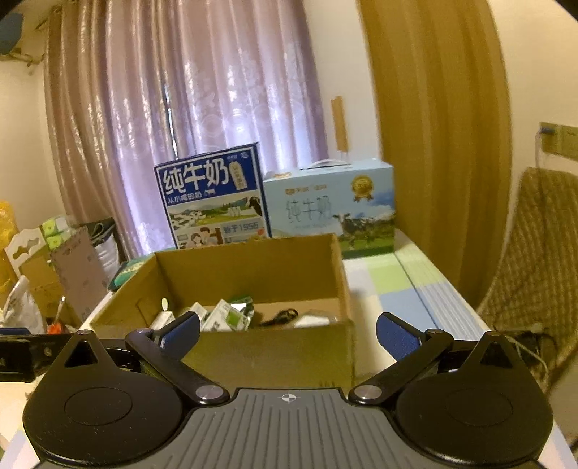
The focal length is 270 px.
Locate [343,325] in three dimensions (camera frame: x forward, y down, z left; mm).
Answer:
(243, 71, -51)

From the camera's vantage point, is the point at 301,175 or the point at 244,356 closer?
the point at 244,356

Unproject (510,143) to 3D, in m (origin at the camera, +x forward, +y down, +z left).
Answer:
(0.614, -0.347, -0.730)

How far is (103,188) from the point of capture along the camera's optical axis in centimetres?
140.8

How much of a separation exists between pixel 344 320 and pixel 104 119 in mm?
1760

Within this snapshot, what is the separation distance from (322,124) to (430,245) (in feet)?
2.99

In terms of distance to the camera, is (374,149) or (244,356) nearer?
(244,356)

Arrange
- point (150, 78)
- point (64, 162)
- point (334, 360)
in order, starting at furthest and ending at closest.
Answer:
point (64, 162)
point (150, 78)
point (334, 360)

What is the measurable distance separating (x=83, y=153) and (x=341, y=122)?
5.358 ft

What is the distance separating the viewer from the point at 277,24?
1093 millimetres

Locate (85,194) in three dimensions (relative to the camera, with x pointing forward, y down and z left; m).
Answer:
(1.476, -0.380, 1.416)

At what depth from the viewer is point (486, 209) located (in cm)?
71.2

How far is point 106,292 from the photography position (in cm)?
127.6

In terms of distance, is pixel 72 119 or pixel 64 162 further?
pixel 64 162

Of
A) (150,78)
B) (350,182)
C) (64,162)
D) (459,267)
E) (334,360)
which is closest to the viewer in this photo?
(334,360)

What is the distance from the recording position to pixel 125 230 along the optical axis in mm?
1492

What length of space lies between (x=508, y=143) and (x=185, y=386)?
39.54 inches

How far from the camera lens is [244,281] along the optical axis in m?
0.48

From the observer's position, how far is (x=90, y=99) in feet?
3.82

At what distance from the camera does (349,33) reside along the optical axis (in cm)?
59.2

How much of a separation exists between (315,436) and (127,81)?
5.917 feet

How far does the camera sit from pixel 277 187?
53.9 cm

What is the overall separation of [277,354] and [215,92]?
1.48 metres
